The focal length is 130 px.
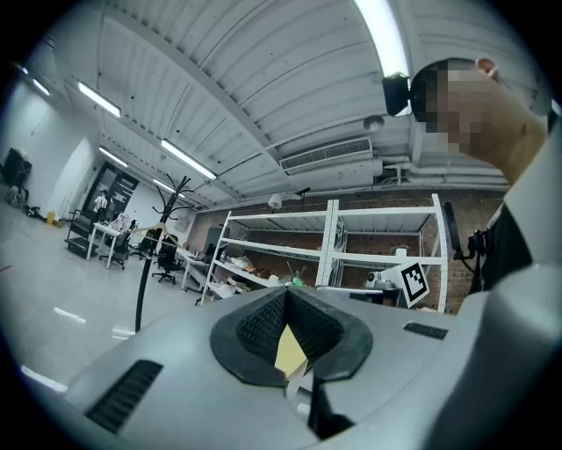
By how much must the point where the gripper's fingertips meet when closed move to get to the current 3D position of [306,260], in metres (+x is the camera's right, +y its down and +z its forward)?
(0.353, 0.507, 1.839)

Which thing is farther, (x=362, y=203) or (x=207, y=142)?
(x=207, y=142)

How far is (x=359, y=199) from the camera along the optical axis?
1830 millimetres

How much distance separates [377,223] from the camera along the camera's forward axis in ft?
4.208

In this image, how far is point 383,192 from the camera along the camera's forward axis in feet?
5.400

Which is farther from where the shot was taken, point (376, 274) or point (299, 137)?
point (299, 137)

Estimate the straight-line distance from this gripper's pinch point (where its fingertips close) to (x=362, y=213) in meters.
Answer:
1.316

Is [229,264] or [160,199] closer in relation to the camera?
[229,264]

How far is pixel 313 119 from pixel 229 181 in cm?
257.8

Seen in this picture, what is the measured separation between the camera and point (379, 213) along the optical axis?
3.503ft

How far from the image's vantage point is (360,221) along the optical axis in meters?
1.317

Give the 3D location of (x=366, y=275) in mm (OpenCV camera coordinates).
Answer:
(1012, 630, 1394)

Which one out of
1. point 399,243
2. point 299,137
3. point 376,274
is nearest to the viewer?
point 376,274

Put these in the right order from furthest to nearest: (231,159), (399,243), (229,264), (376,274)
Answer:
(231,159)
(229,264)
(399,243)
(376,274)

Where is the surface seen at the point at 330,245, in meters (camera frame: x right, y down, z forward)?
(0.436, 0.202, 1.169)

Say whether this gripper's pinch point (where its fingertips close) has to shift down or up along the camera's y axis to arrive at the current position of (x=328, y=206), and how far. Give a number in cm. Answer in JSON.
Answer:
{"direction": "up", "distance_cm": 23.7}

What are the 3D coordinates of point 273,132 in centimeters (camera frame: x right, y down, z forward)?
(-13.5, -129.8, 166.2)

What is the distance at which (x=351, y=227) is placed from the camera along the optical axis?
154.5cm

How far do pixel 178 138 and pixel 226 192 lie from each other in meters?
1.794

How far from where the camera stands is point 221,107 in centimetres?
117.8

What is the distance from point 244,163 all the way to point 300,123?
1.395 metres

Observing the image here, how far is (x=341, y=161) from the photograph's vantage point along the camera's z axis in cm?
158.3

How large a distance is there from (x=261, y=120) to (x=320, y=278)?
200.8 centimetres

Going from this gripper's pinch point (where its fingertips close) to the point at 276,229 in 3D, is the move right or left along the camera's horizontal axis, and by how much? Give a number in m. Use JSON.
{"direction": "left", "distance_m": 0.138}

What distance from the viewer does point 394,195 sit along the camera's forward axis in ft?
5.023

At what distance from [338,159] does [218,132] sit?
1.899 m

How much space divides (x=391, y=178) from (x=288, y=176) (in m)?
1.590
